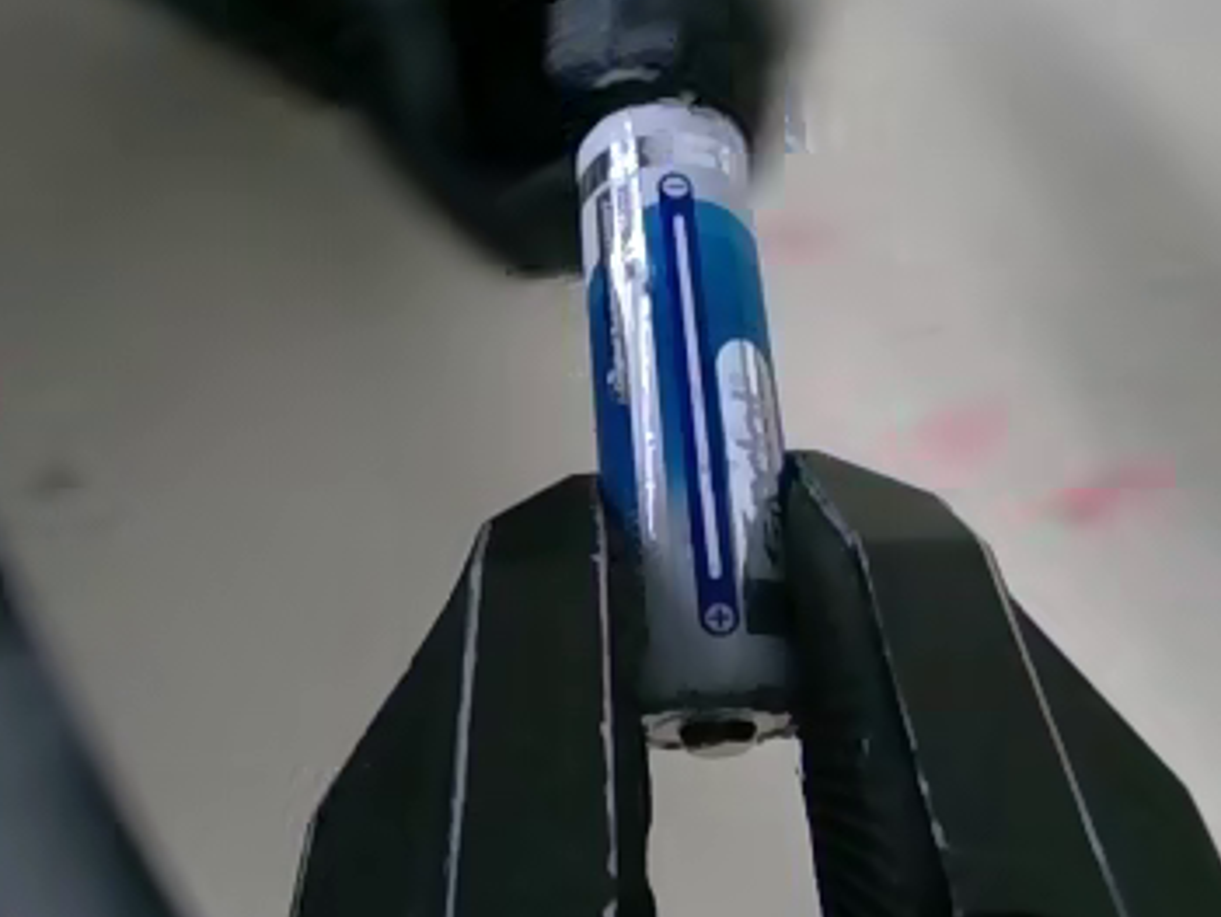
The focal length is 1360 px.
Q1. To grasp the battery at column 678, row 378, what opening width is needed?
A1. 1.3cm

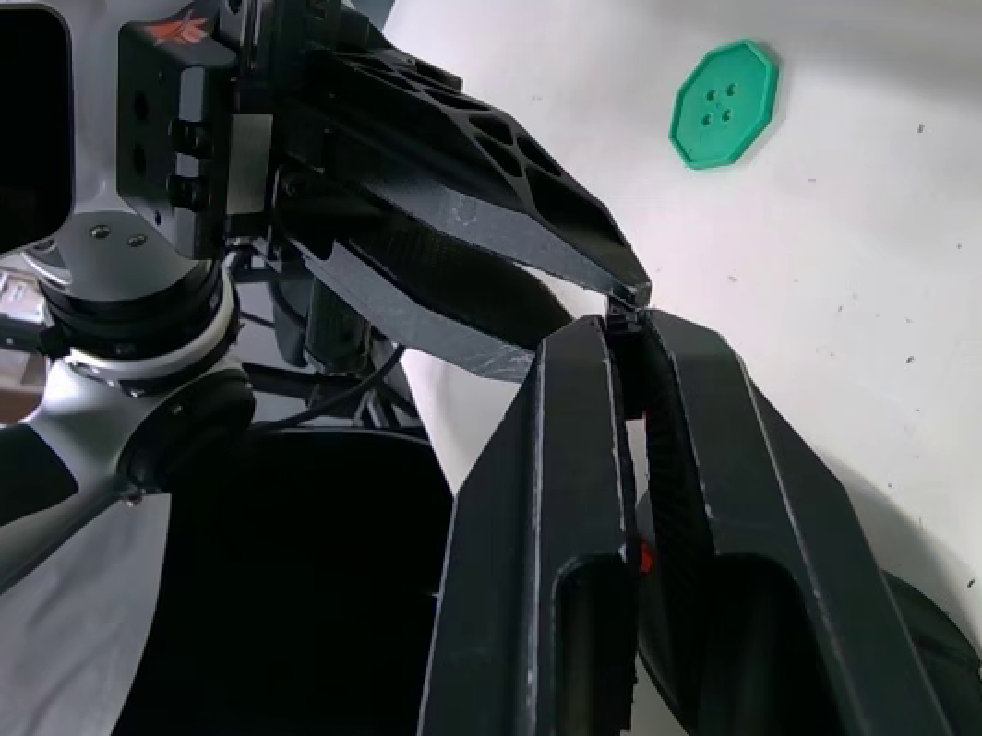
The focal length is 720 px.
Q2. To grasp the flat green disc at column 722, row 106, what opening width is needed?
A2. 4.6cm

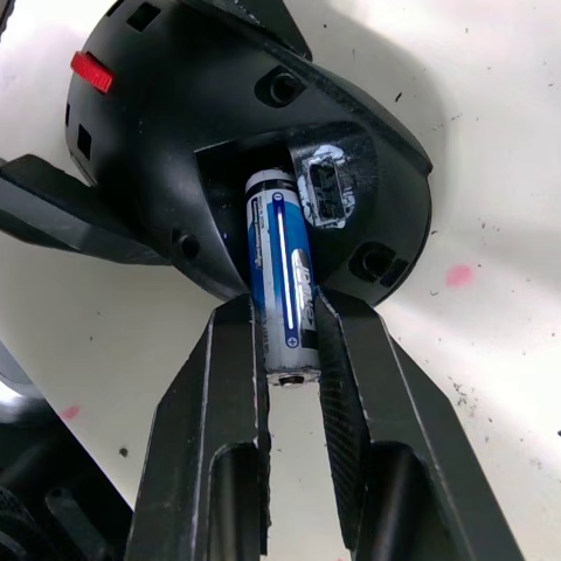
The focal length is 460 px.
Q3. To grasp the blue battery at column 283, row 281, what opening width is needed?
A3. 1.3cm

